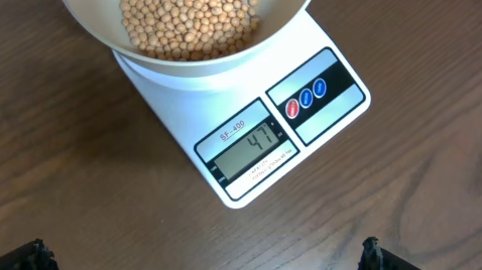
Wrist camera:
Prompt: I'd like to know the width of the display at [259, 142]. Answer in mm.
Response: 19 millimetres

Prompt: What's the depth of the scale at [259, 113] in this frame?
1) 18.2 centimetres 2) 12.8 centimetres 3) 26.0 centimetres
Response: 3

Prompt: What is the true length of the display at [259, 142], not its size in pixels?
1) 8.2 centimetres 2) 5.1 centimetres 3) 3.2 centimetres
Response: 2

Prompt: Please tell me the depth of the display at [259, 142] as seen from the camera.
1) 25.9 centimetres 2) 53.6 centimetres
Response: 1

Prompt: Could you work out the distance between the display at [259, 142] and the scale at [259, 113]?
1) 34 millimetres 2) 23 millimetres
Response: 2

